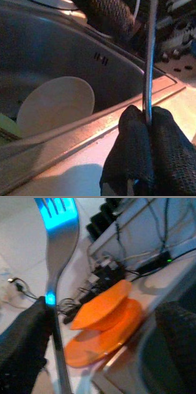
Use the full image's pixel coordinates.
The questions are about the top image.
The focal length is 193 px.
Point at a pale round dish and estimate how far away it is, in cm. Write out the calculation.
Location: (56, 103)
Opposite edges: (17, 117), (92, 89)
Span in the image = sqrt((92 - 17)^2 + (117 - 89)^2) = 80 px
Real span: about 16.6 cm
Depth = focal length * real span / span in the image = 193 * 16.6 / 80 = 40.0 cm
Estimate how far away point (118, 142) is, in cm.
6.9
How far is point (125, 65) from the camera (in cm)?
46.7
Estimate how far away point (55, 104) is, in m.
0.42
